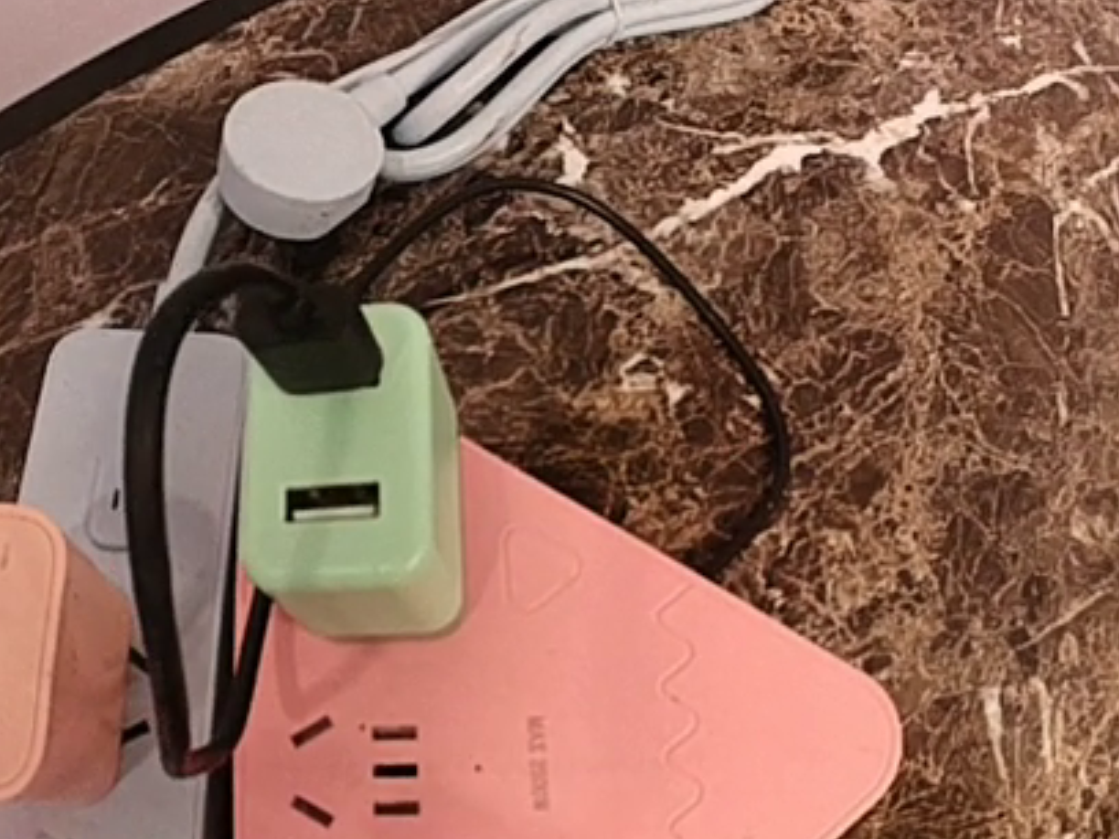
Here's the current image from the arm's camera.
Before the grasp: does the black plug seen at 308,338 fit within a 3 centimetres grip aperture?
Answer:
Yep.
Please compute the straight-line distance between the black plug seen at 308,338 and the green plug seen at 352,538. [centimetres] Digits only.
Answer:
2.6
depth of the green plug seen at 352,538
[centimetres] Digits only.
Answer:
11.8
